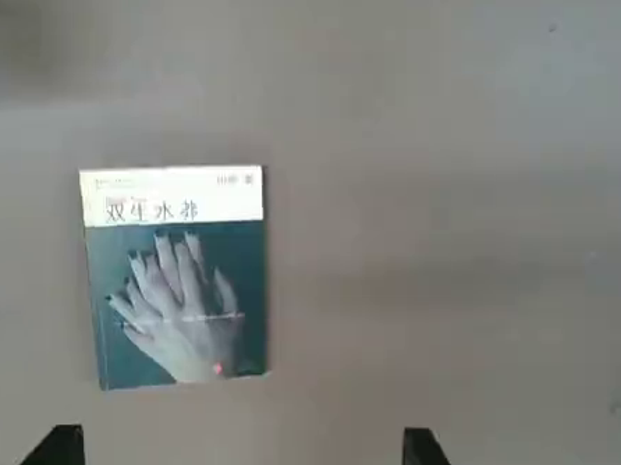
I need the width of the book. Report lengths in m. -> 0.164
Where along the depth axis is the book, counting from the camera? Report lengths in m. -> 0.505
